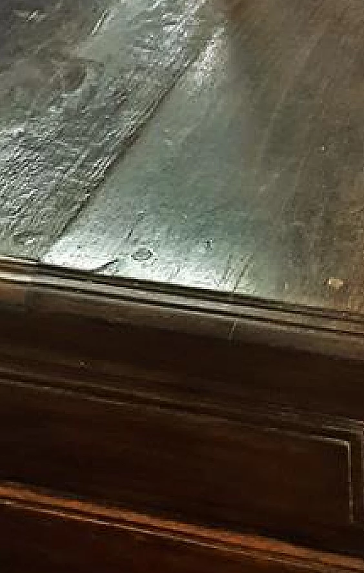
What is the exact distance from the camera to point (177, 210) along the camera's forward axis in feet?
2.42

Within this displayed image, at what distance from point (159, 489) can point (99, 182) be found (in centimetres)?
19

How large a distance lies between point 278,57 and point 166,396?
28 cm

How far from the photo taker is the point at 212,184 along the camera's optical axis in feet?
2.48

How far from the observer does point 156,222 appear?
0.73m

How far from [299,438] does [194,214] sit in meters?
0.14

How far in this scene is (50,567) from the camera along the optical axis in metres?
0.85

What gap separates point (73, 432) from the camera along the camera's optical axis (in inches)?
30.3

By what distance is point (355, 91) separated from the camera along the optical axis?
0.83 meters

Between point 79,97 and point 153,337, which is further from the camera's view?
point 79,97

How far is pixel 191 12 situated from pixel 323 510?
1.31 feet

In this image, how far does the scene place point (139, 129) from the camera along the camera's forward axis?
0.82 meters

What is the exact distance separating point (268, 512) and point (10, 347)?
18 cm

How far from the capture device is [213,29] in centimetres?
92

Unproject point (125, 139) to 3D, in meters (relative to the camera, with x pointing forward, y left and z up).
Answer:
(0.81, 0.03, 0.09)

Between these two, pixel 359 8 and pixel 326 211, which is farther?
pixel 359 8

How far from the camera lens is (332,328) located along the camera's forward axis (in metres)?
0.64

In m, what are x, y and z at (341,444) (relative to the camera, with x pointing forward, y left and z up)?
(0.70, -0.09, -0.09)

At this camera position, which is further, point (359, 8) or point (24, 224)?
point (359, 8)

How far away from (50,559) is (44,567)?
11 mm

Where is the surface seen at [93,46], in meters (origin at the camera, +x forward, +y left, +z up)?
(0.92, 0.06, 0.17)
